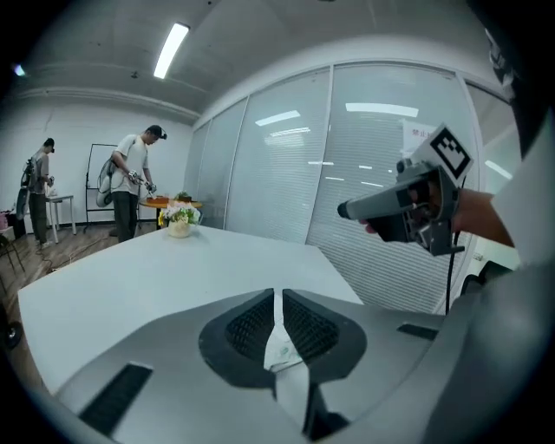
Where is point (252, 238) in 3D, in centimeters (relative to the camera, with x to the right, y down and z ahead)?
(-14.9, 9.3, 77.5)

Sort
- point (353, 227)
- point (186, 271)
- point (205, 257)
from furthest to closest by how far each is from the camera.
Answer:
1. point (353, 227)
2. point (205, 257)
3. point (186, 271)

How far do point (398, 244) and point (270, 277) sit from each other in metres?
0.773

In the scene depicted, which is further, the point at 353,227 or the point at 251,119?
the point at 251,119

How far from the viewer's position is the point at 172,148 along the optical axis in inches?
101.87

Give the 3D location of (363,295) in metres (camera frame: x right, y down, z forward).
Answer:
(0.583, 0.487, 0.730)

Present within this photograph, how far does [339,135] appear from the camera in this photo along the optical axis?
792mm

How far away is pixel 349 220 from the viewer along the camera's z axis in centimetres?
80.2

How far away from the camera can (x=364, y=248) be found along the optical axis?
29.28 inches

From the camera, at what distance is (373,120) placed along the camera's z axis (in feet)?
2.074

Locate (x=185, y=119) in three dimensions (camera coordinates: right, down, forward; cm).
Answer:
(-251.7, -284.8, 256.0)

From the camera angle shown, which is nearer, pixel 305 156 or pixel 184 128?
pixel 305 156

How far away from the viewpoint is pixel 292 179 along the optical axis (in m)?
1.052

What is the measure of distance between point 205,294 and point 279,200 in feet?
3.163

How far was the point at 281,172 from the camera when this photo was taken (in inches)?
43.84

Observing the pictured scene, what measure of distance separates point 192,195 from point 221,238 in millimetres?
2487

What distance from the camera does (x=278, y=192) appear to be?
114.2cm

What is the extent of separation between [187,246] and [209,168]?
77.56 inches

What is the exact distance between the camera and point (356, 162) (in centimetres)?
74.6

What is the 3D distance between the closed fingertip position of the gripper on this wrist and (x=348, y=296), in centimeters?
39.5

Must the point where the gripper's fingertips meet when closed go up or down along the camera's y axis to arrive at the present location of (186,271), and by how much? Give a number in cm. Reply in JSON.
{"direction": "down", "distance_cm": 9.3}

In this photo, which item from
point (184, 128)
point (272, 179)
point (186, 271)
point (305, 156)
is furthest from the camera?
point (184, 128)

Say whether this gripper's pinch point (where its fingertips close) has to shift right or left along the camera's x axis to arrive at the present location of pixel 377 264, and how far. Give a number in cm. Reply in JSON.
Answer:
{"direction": "right", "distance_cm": 62.0}

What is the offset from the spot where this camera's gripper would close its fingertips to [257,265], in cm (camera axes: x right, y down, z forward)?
(-8.2, 10.6, 36.7)

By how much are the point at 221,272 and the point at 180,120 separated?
14.259 feet

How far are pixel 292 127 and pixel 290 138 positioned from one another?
0.370ft
